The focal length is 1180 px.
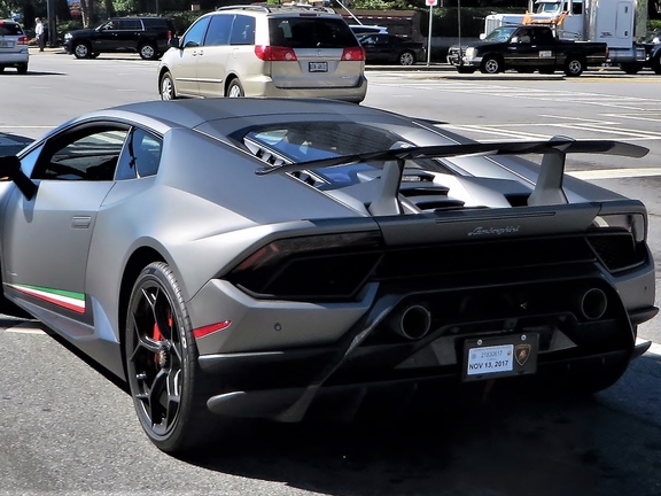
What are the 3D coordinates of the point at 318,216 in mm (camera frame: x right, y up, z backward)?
(-43, 112, -4172)

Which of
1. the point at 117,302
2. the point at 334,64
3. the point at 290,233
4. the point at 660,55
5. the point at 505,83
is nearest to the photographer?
the point at 290,233

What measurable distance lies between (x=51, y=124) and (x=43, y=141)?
42.0 feet

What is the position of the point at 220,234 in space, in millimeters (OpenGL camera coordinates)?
(-393, 47, -4222)

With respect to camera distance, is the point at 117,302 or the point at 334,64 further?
the point at 334,64

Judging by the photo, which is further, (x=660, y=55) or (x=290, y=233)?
(x=660, y=55)

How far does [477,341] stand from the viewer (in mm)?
4280

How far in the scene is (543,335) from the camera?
4424mm

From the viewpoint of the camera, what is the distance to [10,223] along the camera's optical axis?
6.12 m

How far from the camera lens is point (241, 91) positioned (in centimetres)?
1970

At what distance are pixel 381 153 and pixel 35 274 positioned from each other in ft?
7.95

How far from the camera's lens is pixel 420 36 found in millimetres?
55522

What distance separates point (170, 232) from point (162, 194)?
280mm

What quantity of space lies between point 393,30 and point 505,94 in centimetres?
2706

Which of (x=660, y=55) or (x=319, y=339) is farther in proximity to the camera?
(x=660, y=55)

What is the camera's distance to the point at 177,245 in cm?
437

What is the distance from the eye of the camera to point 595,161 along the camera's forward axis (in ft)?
48.0

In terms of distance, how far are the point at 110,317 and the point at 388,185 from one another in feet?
4.72

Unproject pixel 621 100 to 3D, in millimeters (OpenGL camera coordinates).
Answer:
(6736, 3415, -27362)

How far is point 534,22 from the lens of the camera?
143 ft

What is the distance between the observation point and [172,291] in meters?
4.33

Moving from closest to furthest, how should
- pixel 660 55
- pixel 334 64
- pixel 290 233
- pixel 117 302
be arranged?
1. pixel 290 233
2. pixel 117 302
3. pixel 334 64
4. pixel 660 55

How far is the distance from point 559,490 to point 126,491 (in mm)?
1554
